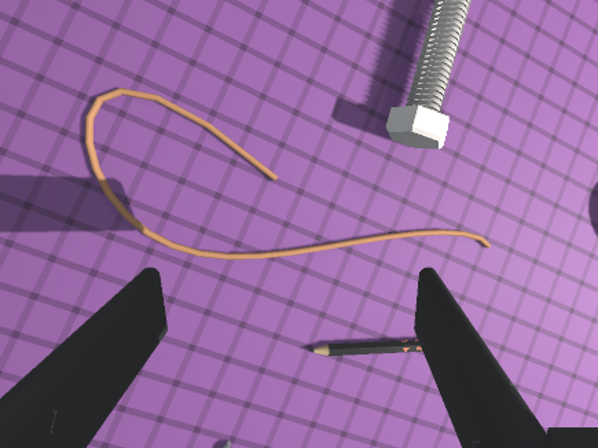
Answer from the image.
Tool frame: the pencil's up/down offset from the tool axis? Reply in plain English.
In the tool frame, the pencil's up/down displacement from the approach line is 3.1 in down.

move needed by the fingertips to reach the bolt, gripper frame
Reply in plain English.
The three-part move needed to put the fingertips on the bolt is 2.8 in to the right, 3.0 in up and 3.9 in forward.

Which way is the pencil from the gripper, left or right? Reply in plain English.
Compared with the jaws, the pencil is off to the right.

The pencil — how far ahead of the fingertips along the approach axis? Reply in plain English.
Counting only the direction the gripper points, the pencil is ahead of the jaw tips by 2.7 in.

